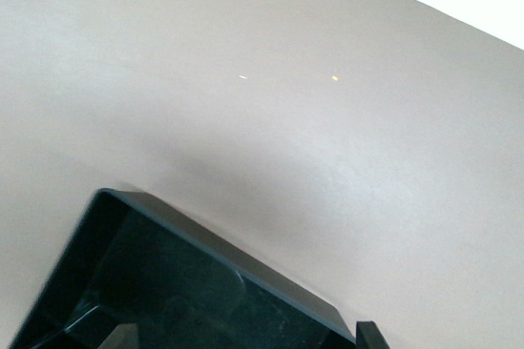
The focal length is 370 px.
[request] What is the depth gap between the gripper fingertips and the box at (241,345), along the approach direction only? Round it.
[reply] Estimated 0.30m.
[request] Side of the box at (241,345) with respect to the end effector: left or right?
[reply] Left, as far as I can tell.
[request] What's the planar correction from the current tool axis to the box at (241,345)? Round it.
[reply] Move 0.03m left and 0.17m down.
